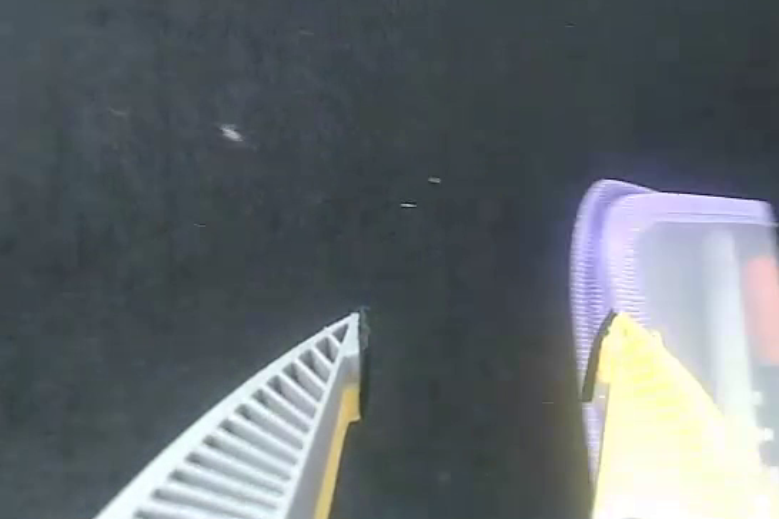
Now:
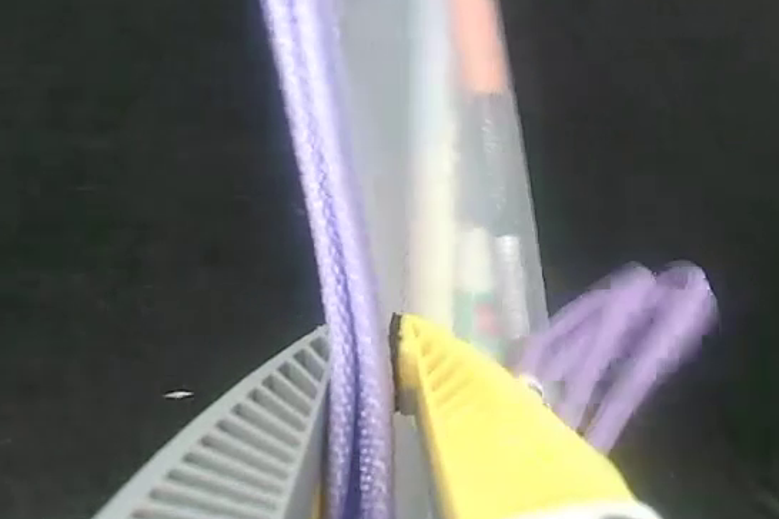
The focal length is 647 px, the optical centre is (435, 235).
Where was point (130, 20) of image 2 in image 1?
[458, 261]
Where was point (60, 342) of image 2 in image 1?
[439, 517]
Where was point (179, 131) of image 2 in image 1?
[501, 345]
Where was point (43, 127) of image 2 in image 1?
[410, 353]
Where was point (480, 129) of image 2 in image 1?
[749, 321]
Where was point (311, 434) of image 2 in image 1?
on the gripper
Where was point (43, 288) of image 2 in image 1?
[423, 476]
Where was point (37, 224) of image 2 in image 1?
[414, 427]
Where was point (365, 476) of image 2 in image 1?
out of view
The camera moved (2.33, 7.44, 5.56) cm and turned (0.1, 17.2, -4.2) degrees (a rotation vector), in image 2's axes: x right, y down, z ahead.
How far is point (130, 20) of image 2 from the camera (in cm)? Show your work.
In image 1: (458, 261)
Lens distortion: small
Corrected for the turn = (458, 261) rotated by (-0.1, -17.2, 4.2) degrees = (258, 257)
Shift in y = 257 - 20 = 237 px
Pixels from centre = 257 - 235 = 22 px
Depth = (focal length * move down - pixels from centre * move ahead) / shift = (647 * 7.44 - 22 * 5.56) / 237 = (4813.68 - 122.32) / 237 = 4691.36 / 237 = 19.8 cm
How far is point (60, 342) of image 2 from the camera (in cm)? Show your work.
In image 1: (439, 517)
Lens distortion: small
Corrected for the turn = (439, 517) rotated by (-0.1, -17.2, 4.2) degrees = (217, 525)
Shift in y = 525 - 342 = 183 px
Pixels from centre = 525 - 235 = 290 px
Depth = (focal length * move down - pixels from centre * move ahead) / shift = (647 * 7.44 - 290 * 5.56) / 183 = (4813.68 - 1612.4) / 183 = 3201.28 / 183 = 17.5 cm
